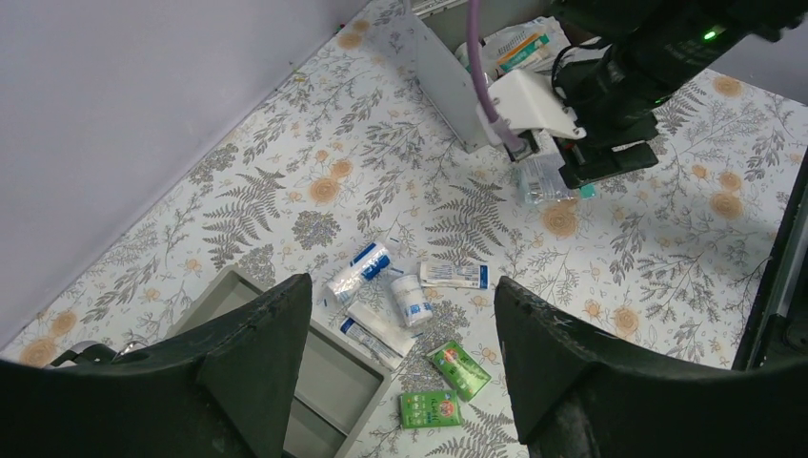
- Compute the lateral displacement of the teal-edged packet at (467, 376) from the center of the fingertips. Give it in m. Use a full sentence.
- The lateral offset of the teal-edged packet at (467, 376) from the gripper fingertips is 0.067 m right.
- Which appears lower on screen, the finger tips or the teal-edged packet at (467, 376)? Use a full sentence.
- The teal-edged packet at (467, 376) is lower in the picture.
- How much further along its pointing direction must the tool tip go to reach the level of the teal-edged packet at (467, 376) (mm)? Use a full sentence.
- Along where the gripper points, the separation between its tips and the teal-edged packet at (467, 376) is 80 mm.
